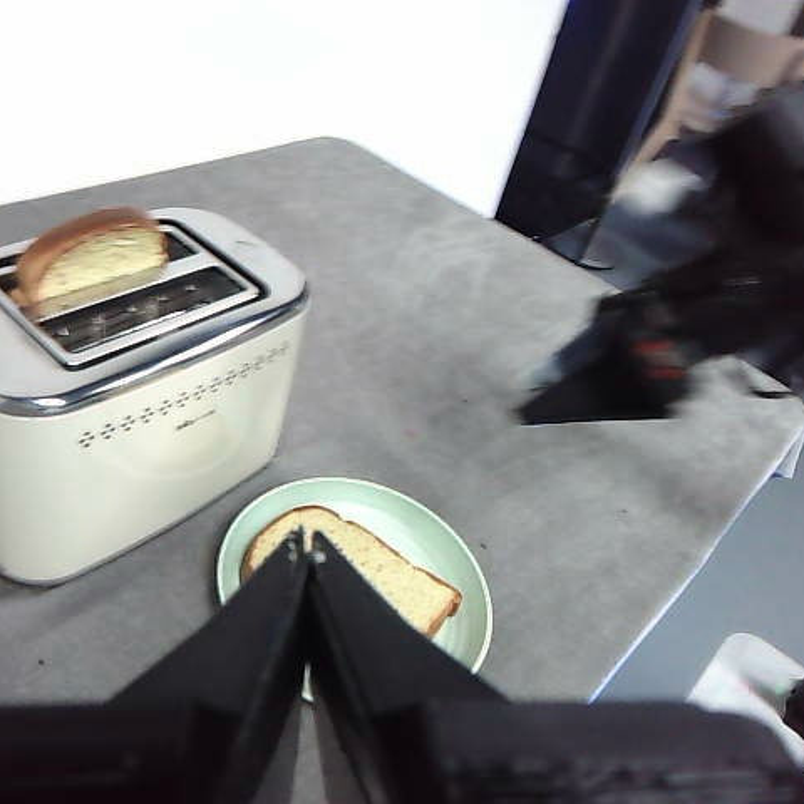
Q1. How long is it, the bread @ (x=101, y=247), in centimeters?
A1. 9.4 centimetres

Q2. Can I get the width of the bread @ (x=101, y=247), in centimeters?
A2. 4.1 centimetres

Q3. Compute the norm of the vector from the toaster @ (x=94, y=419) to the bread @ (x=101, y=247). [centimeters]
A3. 11.3 centimetres

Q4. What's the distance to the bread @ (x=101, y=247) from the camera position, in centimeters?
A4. 46.7 centimetres

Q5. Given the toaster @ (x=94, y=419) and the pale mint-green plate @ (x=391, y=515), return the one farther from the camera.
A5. the pale mint-green plate

